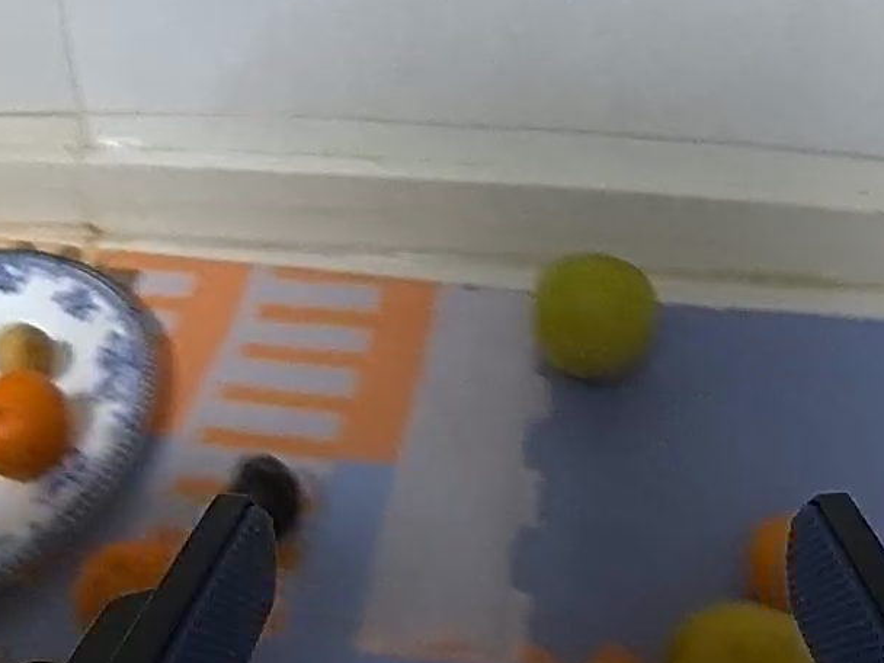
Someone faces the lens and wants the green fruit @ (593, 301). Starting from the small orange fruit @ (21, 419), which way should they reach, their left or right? Left.
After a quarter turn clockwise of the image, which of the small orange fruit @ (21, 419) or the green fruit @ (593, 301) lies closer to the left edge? The small orange fruit.
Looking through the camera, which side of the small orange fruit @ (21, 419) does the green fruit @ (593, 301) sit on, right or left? Right.
